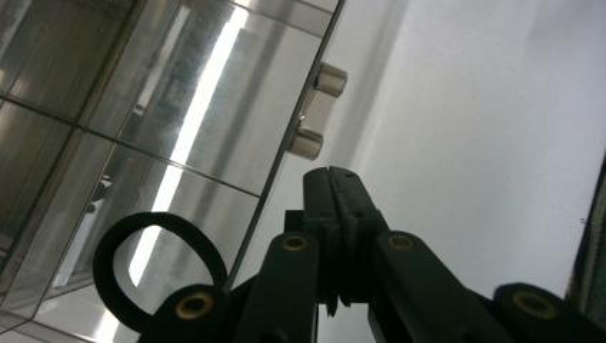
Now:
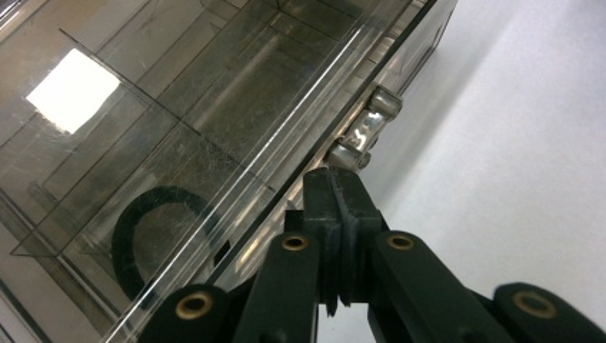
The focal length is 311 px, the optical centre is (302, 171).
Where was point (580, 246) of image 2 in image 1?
[399, 109]
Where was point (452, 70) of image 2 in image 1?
out of view
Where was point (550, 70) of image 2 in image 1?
out of view
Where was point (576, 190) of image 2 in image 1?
[392, 61]
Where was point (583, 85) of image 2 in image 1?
out of view
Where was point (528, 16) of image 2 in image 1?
out of view
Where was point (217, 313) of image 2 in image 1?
on the gripper
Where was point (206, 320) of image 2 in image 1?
on the gripper
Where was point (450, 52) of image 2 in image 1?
out of view
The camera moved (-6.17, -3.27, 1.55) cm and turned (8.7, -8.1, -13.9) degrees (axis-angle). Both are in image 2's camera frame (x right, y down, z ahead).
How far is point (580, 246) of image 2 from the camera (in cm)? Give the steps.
Same point in image 1: (399, 109)
Lens distortion: small
Corrected for the turn = (399, 109) rotated by (-8.7, 8.1, 13.9) degrees = (455, 186)
Parallax in x = 455 - 580 = -125 px
Pixels from centre = 455 - 302 = 153 px
Depth = (focal length × move right - pixels from centre × move ahead) / parallax = (311 × (-6.17) - 153 × 1.55) / (-125) = (-1918.87 - 237.15) / (-125) = -2156.02 / (-125) = 17.2 cm
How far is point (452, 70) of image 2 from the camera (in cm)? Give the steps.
Same point in image 1: out of view, so can't triangulate
Depth by eye ≈ 20.9 cm
